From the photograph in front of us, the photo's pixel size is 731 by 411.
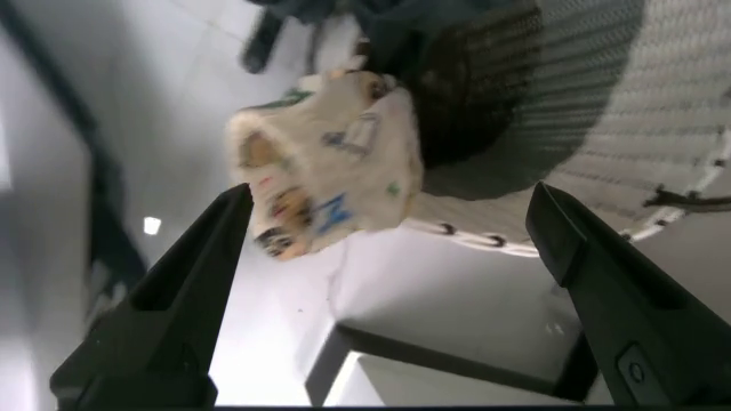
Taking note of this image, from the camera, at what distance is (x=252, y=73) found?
58.1 centimetres

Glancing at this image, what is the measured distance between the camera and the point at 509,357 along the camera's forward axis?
0.979 metres

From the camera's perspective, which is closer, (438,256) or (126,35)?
(126,35)

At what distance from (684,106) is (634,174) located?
8.9 centimetres

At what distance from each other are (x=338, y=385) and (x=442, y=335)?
308mm

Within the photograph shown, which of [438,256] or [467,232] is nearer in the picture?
[467,232]

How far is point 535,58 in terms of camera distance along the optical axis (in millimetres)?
581

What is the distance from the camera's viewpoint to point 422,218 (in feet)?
0.836

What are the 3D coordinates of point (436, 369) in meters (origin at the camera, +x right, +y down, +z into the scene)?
(0.167, 0.366, 0.818)

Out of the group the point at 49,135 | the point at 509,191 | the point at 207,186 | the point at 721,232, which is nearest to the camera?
the point at 49,135

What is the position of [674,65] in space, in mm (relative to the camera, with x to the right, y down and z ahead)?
(338, -152, 390)

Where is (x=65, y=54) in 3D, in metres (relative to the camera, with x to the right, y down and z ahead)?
(-0.400, -0.206, 0.488)

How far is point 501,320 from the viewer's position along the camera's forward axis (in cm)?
92.7

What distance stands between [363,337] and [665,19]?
685 millimetres

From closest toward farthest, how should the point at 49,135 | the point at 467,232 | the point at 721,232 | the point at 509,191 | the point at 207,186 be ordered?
the point at 467,232 < the point at 49,135 < the point at 509,191 < the point at 207,186 < the point at 721,232

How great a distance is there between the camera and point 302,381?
29.82 inches

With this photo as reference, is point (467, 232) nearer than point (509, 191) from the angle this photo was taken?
Yes

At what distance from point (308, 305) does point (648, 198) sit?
566 millimetres

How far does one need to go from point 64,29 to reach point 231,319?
505 millimetres

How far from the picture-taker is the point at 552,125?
0.489 meters

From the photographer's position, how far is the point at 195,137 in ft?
1.886

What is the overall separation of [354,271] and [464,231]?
49.5 centimetres

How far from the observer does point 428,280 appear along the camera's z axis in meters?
0.806
